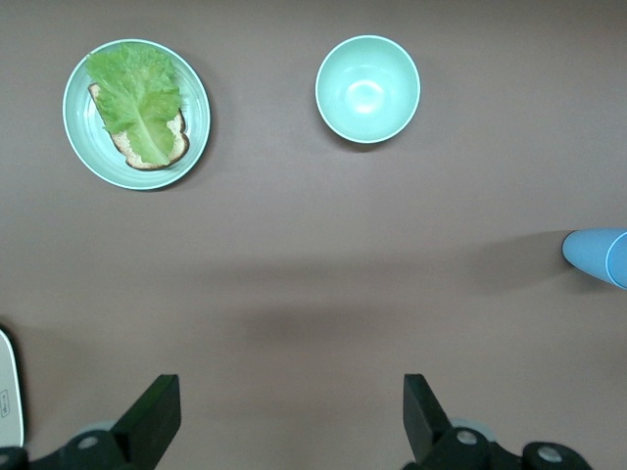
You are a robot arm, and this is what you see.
**Question:** what depth is the spot at pixel [238, 183] at
[A] 55.1 cm
[B] 25.8 cm
**Answer:** A

**Question:** What distance is there between the spot at pixel [277, 215] and the spot at pixel [238, 183]?
[A] 10.6 cm
[B] 7.3 cm
**Answer:** B

**Question:** Tell me the distance between the spot at pixel [570, 82] and the spot at pixel [205, 94].
[A] 112.4 cm
[B] 245.7 cm
[C] 23.5 cm
[D] 51.5 cm
**Answer:** D

**Question:** Using depth, how far is the spot at pixel [486, 161] from the spot at pixel [433, 266]?
[A] 10.2 cm
[B] 17.2 cm
**Answer:** B

**Question:** What's the range from the camera to the spot at pixel [205, 94]?
[A] 90.2 cm
[B] 51.4 cm
**Answer:** B

